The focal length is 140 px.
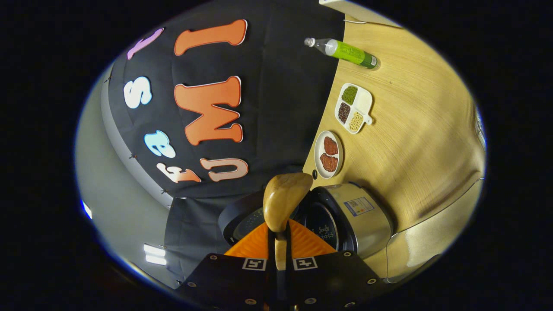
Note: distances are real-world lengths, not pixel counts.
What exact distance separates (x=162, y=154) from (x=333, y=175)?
935 millimetres

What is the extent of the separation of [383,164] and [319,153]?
368 millimetres

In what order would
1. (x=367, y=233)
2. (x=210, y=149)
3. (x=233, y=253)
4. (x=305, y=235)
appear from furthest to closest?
1. (x=210, y=149)
2. (x=367, y=233)
3. (x=305, y=235)
4. (x=233, y=253)

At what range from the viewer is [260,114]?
1.925 ft

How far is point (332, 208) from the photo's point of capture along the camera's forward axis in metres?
0.238

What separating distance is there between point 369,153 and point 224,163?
703mm

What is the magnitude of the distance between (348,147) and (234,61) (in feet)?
1.806

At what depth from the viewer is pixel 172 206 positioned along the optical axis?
0.912m

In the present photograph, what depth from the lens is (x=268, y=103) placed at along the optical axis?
1.802ft

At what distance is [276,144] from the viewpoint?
734mm

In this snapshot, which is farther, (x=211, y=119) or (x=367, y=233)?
(x=211, y=119)

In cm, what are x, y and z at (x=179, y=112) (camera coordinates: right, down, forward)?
(-45.6, -24.3, 49.1)

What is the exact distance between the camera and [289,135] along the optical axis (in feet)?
2.310

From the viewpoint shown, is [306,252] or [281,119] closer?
[306,252]

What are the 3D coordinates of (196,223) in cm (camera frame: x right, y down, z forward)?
(-76.4, 70.2, 100.6)

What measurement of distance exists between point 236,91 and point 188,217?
4.046 feet

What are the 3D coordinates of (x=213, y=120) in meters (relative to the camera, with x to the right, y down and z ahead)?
(-0.292, -0.197, 0.558)

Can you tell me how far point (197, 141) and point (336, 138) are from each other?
2.129ft

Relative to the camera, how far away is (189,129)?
1.861 ft

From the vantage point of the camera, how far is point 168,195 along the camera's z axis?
2.966ft

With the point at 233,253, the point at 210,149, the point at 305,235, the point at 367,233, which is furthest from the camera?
the point at 210,149

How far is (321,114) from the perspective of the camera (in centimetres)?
62.1

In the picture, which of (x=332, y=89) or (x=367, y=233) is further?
(x=332, y=89)
